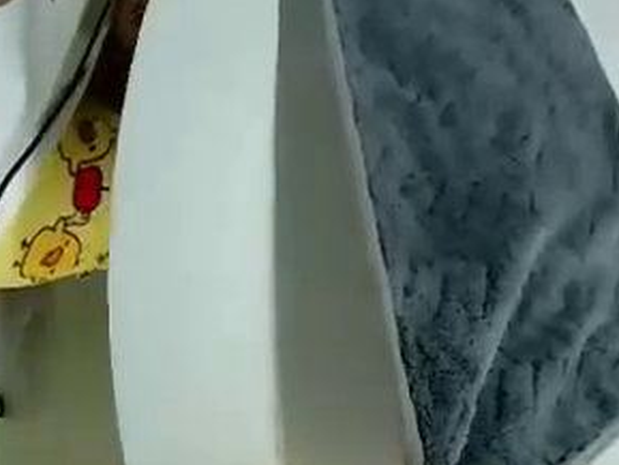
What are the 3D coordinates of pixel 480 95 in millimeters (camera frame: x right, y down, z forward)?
(81, -69, 204)

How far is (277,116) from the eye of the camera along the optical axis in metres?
0.174

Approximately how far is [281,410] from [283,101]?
0.116 metres

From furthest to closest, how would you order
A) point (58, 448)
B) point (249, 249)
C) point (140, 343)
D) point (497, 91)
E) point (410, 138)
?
1. point (58, 448)
2. point (497, 91)
3. point (410, 138)
4. point (249, 249)
5. point (140, 343)

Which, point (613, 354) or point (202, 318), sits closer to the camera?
point (202, 318)

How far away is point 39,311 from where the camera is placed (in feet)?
2.711

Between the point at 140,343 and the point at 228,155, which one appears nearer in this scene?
the point at 140,343

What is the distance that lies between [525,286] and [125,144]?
6.50 inches

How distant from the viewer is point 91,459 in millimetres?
757

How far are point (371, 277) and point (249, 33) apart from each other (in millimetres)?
118

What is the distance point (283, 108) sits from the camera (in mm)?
178

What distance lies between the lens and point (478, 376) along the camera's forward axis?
0.462 feet

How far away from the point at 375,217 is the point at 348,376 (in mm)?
56

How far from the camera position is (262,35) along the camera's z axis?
0.187 meters

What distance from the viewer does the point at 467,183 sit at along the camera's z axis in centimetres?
17.9

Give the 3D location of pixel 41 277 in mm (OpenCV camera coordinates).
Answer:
(-251, 34, 364)

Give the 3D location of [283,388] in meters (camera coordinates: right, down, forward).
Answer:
(-0.009, 0.048, 0.137)

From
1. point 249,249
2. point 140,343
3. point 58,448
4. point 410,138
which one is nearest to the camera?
point 140,343

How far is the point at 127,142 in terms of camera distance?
0.474 ft

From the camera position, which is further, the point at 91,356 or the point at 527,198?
the point at 91,356

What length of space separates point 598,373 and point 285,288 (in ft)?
0.524

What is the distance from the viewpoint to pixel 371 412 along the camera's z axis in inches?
5.68
